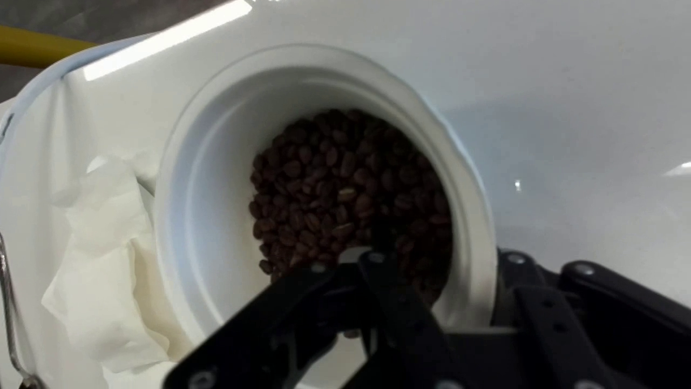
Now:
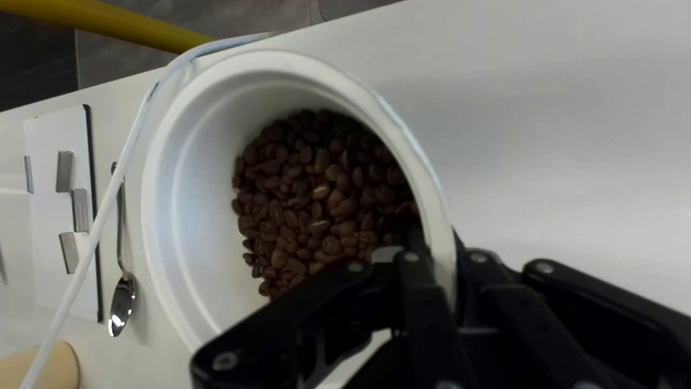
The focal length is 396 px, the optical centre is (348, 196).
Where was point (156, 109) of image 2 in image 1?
[27, 151]
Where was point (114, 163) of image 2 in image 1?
out of view
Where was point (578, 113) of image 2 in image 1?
[674, 88]
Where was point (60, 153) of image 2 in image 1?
out of view
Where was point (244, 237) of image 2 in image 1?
moved
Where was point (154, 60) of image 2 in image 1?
hidden
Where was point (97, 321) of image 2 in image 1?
out of view
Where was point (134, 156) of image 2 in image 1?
[11, 217]
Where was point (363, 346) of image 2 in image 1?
on the gripper
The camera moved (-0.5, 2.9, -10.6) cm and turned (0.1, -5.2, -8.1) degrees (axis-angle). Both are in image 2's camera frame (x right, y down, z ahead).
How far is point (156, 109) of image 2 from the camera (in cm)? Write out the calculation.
Match in image 1: (27, 151)
Lens distortion: small
Without the rotation = (27, 151) rotated by (-0.1, 5.2, 8.1) degrees = (91, 115)
Shift in x = 91 - 156 = -65 px
Pixels from centre = 91 - 348 = -257 px
Depth = (focal length * move right - pixels from centre * move ahead) / shift = (396 * (-0.5) - (-257) * (-10.6)) / (-65) = (-198 - 2724.2) / (-65) = -2922.2 / (-65) = 45.0 cm
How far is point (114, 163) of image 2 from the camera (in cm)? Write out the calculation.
Match in image 1: out of view, so can't triangulate
Depth: about 51.1 cm
